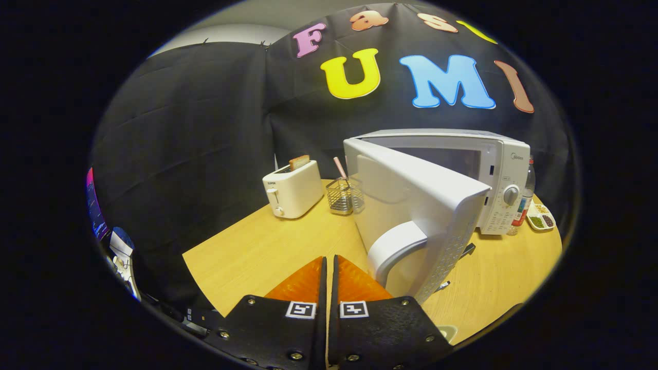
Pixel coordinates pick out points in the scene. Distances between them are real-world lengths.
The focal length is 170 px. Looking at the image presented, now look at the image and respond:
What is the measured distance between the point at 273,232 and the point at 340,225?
0.681 ft

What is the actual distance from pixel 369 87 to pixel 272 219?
2.416 feet

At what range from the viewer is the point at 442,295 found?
0.18 metres

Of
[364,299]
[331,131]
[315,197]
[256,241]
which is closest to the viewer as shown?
[364,299]

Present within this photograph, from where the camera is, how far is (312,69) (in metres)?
0.66

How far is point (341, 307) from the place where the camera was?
0.209ft

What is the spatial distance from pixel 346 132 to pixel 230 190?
69.2 centimetres

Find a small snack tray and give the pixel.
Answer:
(542, 218)

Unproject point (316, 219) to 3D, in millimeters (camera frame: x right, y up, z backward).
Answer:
(-54, -99, -511)

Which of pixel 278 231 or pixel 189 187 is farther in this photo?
pixel 189 187

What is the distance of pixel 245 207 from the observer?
0.87 m

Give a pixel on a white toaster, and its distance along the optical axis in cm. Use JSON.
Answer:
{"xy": [292, 190], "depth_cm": 49.1}

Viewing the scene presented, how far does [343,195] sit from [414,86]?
572 mm

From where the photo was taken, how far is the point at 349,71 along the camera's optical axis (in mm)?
585

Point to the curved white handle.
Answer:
[393,249]

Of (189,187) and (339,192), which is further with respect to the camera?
(189,187)

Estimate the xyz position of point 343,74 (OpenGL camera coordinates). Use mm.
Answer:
(46, 637, -608)

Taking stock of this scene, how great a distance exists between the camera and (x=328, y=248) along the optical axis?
375 millimetres

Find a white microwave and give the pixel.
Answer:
(493, 170)

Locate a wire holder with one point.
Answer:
[343, 196]

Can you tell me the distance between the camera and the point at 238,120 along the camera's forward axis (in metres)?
0.75

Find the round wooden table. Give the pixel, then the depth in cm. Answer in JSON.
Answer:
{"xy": [267, 252], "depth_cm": 38.7}

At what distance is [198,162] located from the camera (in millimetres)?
609
